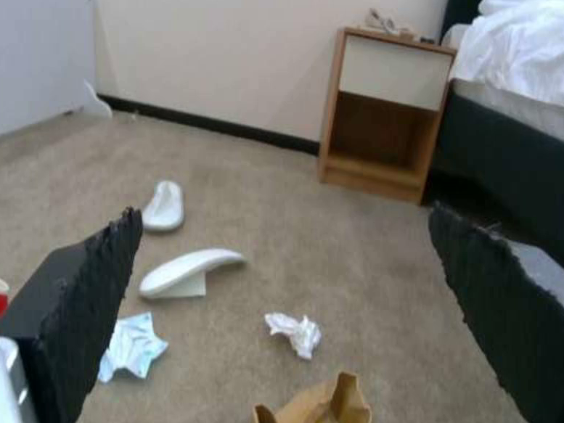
The range from the camera to the point at 488,421 is 25 inches.
Seen from the camera, the point at 208,58 lies at a depth of 65 inches.
The camera depth at the point at 66,199 is 38 inches.
In this image, the depth of the point at 488,19 is roughly 45 inches.
The point at 173,258 has a depth from the camera of 33 inches.
The camera depth at the point at 406,133 is 62 inches.
From where the picture was taken, the point at 237,87 is about 66 inches away.
